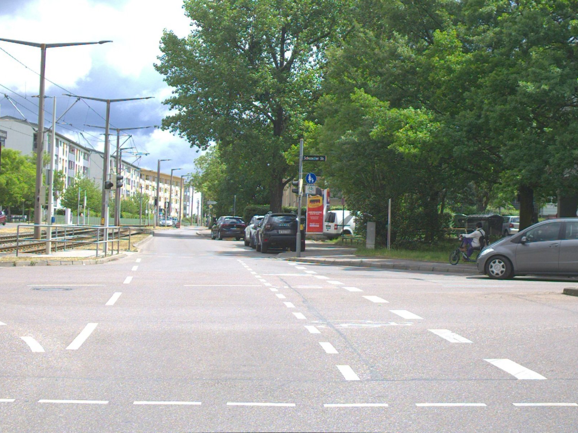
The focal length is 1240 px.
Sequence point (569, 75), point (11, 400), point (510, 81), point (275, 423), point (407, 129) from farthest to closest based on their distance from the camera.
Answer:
point (407, 129) → point (510, 81) → point (569, 75) → point (11, 400) → point (275, 423)

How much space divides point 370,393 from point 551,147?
89.1ft

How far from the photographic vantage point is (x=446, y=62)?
145ft

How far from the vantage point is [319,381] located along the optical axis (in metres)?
10.5

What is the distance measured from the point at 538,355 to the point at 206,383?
3.88 metres

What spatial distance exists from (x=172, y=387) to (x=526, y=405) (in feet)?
9.52

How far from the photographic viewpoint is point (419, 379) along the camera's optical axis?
10772 millimetres

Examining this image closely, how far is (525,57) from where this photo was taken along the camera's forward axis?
42.5 metres

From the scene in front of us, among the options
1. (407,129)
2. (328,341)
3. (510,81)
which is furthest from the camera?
(407,129)

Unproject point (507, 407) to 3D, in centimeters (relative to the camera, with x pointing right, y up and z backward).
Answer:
(164, -143, -932)

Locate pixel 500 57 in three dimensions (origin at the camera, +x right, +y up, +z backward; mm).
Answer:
(7233, 5382, -42315)

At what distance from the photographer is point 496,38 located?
4335 centimetres

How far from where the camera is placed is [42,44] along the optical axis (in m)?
60.5

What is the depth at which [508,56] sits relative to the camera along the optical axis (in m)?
36.9

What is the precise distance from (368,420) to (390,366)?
304 centimetres

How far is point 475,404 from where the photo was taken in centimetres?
938

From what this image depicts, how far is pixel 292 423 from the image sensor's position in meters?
8.49

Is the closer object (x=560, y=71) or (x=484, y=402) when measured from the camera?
(x=484, y=402)

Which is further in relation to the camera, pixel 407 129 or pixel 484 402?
pixel 407 129

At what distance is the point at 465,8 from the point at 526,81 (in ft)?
26.6

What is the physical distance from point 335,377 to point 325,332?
3.95 meters

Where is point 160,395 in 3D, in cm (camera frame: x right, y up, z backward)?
(-100, -139, -969)

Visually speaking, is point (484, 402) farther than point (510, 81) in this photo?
No
